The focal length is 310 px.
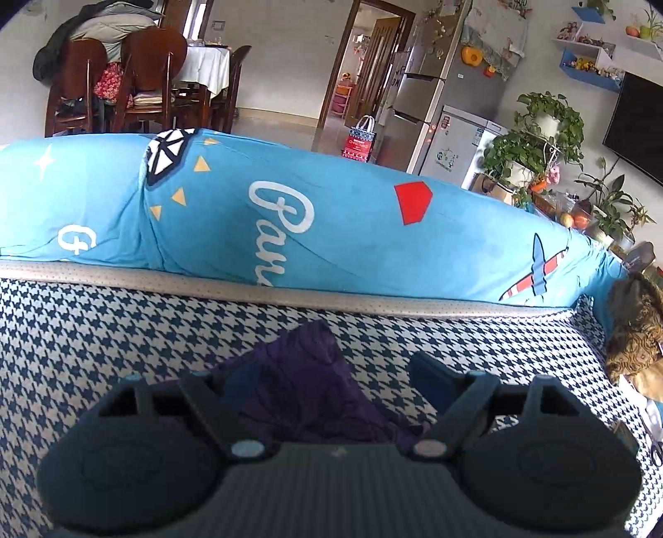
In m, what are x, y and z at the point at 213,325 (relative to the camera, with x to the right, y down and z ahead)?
(-0.138, 0.044, 0.322)

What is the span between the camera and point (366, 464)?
0.056 meters

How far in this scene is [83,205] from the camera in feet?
0.945

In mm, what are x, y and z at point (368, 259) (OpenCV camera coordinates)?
(40, -36, 412)

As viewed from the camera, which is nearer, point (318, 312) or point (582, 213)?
point (318, 312)

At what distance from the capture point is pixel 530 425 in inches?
2.39

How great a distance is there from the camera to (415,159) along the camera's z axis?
206.3cm

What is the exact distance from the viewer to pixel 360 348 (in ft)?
1.166

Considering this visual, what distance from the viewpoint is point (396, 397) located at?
0.314m

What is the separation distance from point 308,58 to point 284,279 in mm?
3863

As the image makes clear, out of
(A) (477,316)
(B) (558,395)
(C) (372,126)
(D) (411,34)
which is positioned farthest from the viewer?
(D) (411,34)

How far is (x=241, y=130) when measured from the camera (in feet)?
9.195

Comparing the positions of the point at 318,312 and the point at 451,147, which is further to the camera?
the point at 451,147

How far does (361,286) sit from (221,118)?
1972 mm

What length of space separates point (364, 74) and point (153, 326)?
15.675 ft

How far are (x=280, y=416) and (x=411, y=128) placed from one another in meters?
2.321

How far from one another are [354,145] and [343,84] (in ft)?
7.668

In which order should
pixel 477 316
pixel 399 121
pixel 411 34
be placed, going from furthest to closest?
1. pixel 411 34
2. pixel 399 121
3. pixel 477 316

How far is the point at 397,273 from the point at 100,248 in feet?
1.359

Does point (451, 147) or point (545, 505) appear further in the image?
point (451, 147)

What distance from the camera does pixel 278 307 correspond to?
1.225 feet

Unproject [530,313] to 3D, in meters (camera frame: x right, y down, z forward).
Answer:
(0.365, 0.052, 0.504)

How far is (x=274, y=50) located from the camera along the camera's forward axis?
287.5 centimetres
